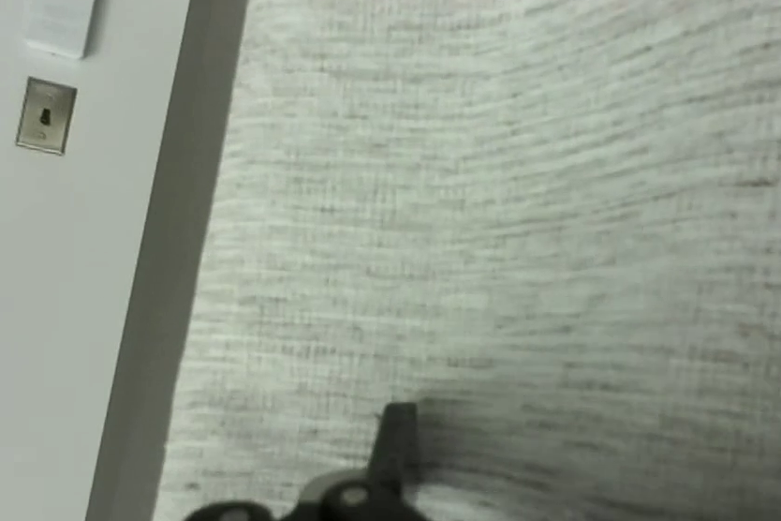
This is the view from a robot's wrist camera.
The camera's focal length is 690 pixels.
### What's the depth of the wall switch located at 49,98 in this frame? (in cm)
About 111.3 centimetres

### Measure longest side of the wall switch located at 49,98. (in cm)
About 11.3 centimetres

